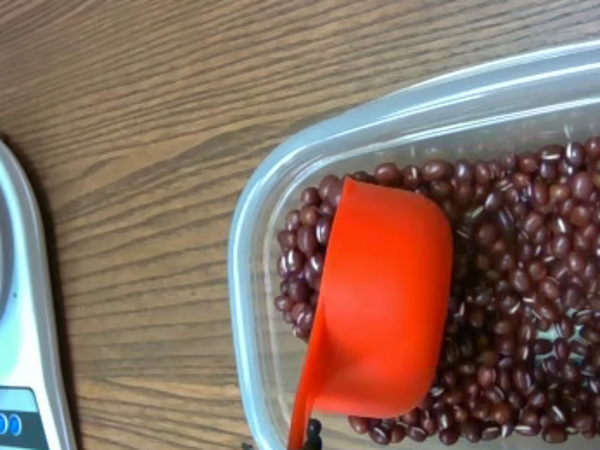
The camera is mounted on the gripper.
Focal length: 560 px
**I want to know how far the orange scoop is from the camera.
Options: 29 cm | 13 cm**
13 cm

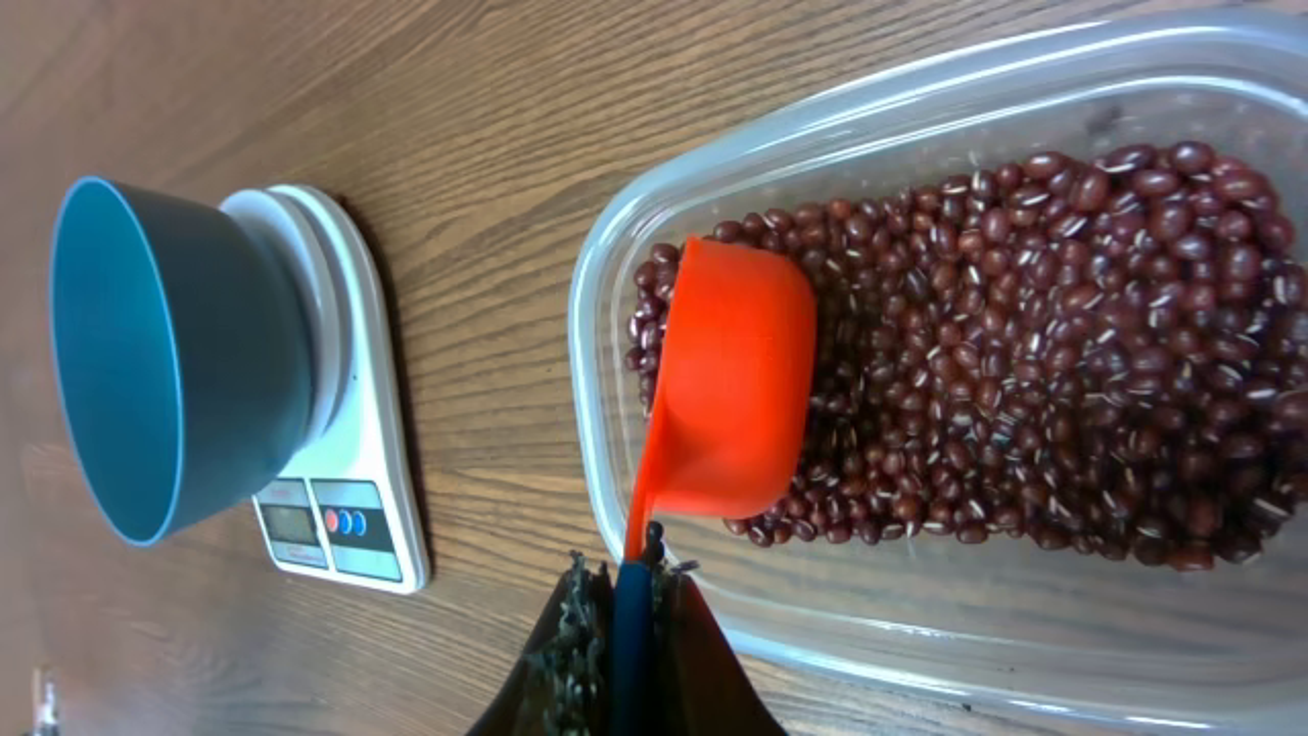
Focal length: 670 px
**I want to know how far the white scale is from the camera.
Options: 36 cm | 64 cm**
36 cm

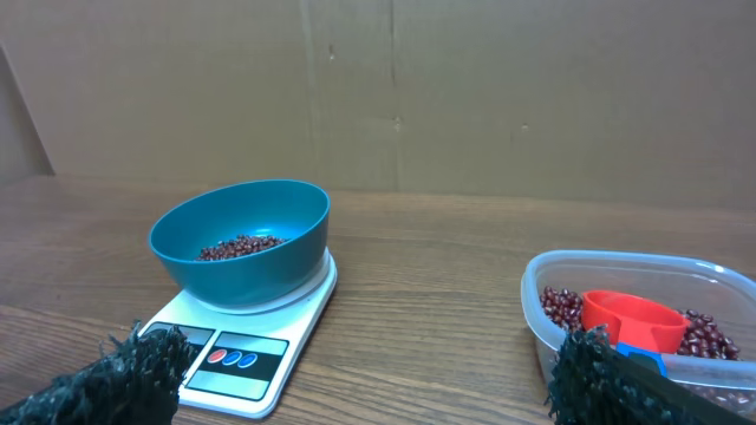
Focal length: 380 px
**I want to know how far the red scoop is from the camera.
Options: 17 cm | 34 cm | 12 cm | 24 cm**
24 cm

